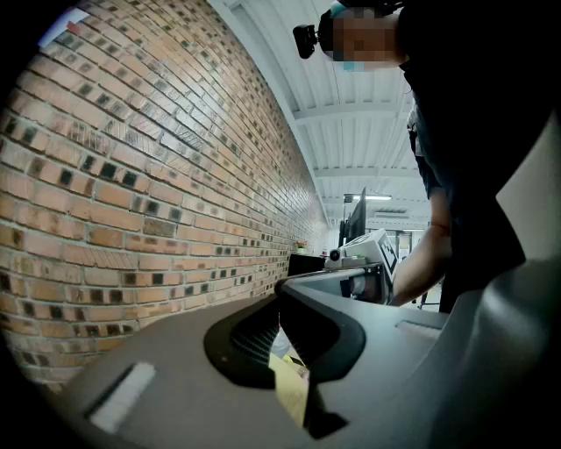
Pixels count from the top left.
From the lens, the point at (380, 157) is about 2285 millimetres away.
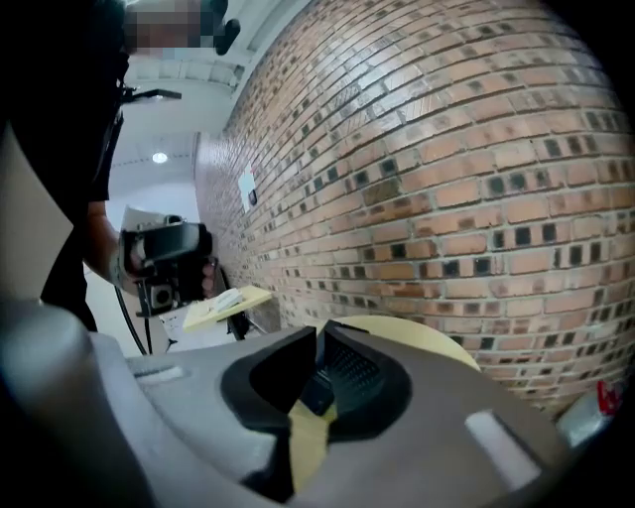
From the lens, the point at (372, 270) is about 489 millimetres away.
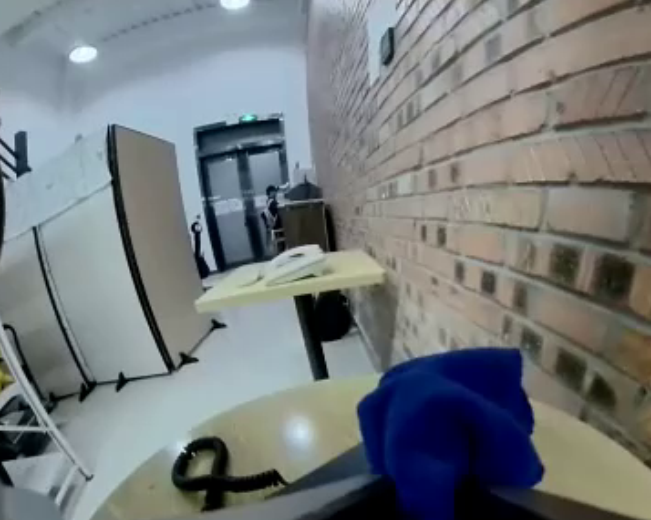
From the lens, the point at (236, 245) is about 6016 millimetres away.
